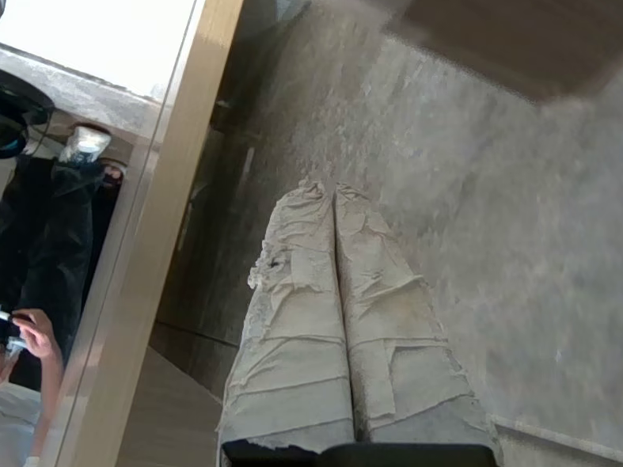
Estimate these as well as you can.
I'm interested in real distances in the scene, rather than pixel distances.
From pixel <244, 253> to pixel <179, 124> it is 17.6 cm.
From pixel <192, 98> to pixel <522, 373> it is 44.5 cm.
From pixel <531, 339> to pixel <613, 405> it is 4.0 cm.
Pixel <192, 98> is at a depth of 53.7 cm.
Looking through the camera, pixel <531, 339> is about 19.9 cm away.
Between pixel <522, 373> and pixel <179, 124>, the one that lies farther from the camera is pixel <179, 124>.
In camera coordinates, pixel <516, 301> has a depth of 21.2 cm.
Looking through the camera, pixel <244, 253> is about 62.0 cm away.
